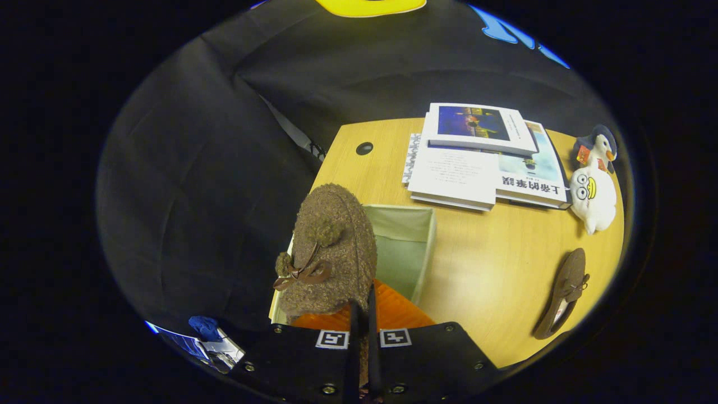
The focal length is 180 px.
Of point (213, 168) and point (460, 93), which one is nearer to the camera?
point (460, 93)

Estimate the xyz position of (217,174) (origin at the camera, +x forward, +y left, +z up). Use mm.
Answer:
(527, 566, 155)

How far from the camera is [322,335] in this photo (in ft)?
0.202

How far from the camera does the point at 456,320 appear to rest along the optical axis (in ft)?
0.825

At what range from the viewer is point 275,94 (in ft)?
1.799

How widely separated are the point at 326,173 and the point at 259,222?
44.0 centimetres

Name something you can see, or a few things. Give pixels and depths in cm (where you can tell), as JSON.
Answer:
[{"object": "penguin toy", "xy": [598, 150]}, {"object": "small bow", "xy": [315, 276], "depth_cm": 11.0}, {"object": "pale green fabric storage box", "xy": [418, 247], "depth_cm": 34.2}, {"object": "light wooden desk", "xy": [482, 264], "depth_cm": 28.3}]

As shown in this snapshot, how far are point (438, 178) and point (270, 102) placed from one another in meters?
0.779

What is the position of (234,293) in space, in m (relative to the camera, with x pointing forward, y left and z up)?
(0.615, 0.612, -0.454)

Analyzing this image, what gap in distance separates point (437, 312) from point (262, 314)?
37.80 inches

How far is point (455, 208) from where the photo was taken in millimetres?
355

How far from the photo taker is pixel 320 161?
0.987 metres

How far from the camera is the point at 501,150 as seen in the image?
274 mm

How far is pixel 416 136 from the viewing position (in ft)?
1.447

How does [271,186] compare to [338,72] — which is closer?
[338,72]

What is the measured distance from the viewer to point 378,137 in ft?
1.803

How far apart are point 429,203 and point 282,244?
768 millimetres

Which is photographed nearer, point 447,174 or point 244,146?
point 447,174
